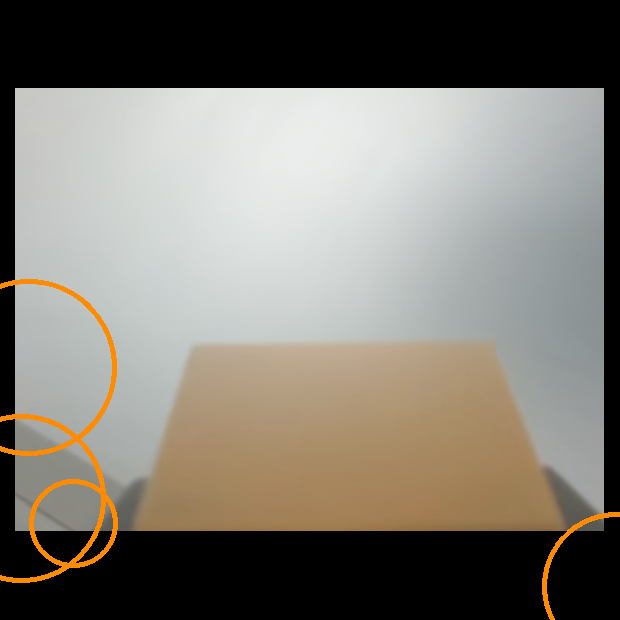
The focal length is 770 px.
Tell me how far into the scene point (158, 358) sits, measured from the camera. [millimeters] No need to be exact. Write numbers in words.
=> Two hundred forty-three millimetres.
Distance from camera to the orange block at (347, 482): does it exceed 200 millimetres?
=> No.
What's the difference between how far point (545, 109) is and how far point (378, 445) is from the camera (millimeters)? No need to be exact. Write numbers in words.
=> One hundred eight millimetres.
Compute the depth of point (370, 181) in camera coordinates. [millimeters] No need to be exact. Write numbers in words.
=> Two hundred seventeen millimetres.
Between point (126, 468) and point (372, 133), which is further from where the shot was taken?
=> Point (126, 468).
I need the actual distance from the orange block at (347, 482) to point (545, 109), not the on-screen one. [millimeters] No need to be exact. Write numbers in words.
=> One hundred forty-seven millimetres.
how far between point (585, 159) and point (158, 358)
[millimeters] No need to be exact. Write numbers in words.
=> One hundred thirty-eight millimetres.
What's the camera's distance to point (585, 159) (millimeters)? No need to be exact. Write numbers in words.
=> Two hundred four millimetres.
